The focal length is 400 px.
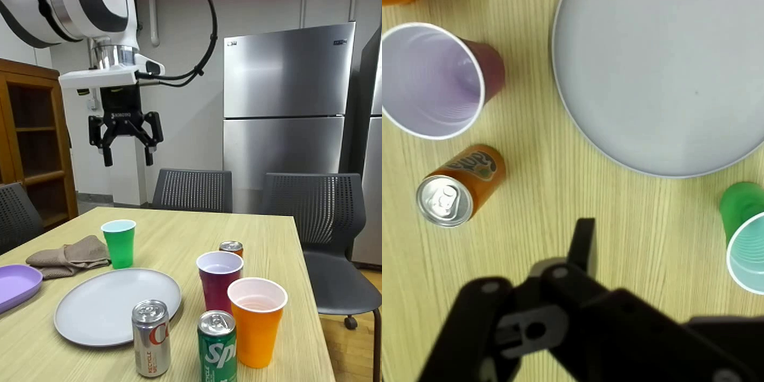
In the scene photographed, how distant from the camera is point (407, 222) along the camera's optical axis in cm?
53.0

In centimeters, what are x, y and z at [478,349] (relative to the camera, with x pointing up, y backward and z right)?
(-3.5, -9.0, -2.0)

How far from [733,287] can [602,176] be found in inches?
8.95

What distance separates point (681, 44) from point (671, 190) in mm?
163

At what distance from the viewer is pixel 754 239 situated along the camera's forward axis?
0.45 m

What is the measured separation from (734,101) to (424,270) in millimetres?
442

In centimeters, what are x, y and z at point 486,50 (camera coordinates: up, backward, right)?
(13.6, -39.9, -8.2)

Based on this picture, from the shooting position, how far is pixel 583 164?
46.7 cm

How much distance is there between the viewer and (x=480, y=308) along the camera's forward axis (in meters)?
0.10

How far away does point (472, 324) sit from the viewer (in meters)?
0.10

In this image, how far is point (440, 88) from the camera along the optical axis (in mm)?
414

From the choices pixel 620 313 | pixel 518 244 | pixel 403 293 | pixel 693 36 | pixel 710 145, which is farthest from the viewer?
pixel 403 293

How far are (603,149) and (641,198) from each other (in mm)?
76

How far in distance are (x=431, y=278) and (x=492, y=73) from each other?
0.30 meters

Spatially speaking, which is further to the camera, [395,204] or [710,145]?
[395,204]

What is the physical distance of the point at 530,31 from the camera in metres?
0.42

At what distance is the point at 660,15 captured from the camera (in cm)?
39.7

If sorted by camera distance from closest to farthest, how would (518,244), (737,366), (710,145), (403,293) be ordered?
(737,366), (710,145), (518,244), (403,293)

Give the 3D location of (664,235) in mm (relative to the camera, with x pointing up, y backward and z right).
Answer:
(-55, -484, 114)

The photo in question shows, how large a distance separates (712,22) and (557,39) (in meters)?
0.16

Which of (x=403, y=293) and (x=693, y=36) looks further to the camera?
(x=403, y=293)

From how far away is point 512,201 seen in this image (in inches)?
19.56

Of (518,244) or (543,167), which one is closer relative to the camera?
(543,167)
